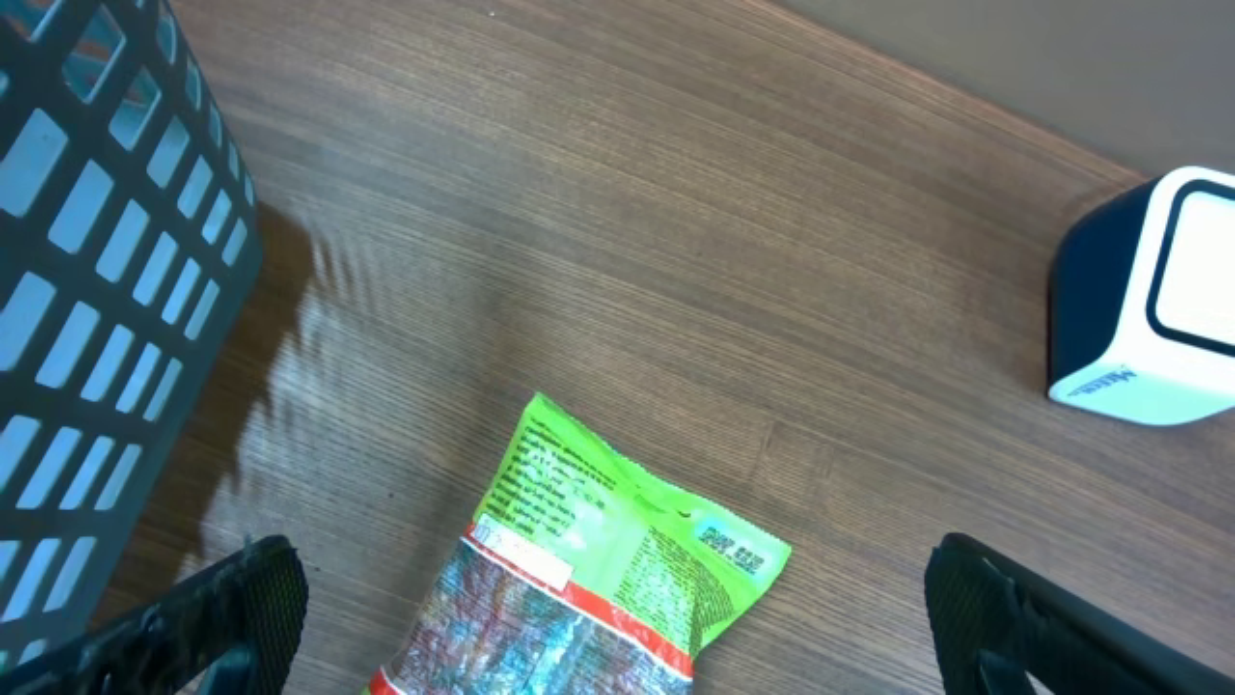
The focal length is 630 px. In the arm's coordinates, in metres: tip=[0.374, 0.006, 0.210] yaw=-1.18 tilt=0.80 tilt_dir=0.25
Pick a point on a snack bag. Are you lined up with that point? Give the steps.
Snack bag: at (606, 570)
Going straight down, the gripper lands at: (551, 567)
Error right in the picture ≈ 0.024 m
Error up in the picture ≈ -0.001 m
Picture right, in the arm's axes = (cos(yaw), sin(yaw)) = (cos(-1.18), sin(-1.18)) = (0.381, -0.925)
Picture up, in the arm's axes = (-sin(yaw), cos(yaw)) = (0.925, 0.381)
Move = error right × picture right + error up × picture up = 0.024 × (0.381, -0.925) + (-0.001) × (0.925, 0.381) = (0.008, -0.023) m
Target = tip + move = (0.374, 0.006) + (0.008, -0.023) = (0.382, -0.017) m
Length of the move = √(0.008² + (-0.023)²) = 0.024 m
Lined up (within 0.02 m)? 0.024 ≥ 0.02, so no
